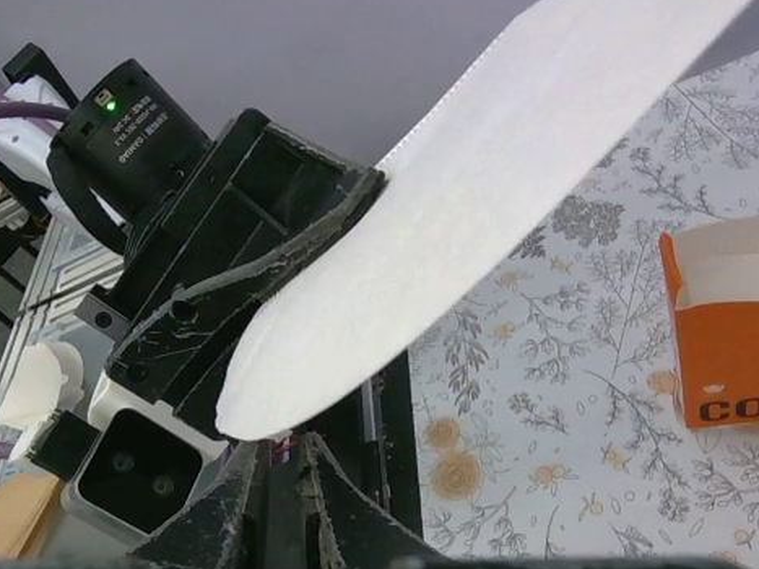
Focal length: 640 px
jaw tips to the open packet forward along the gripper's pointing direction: 6 inches
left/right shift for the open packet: Right by 10 inches
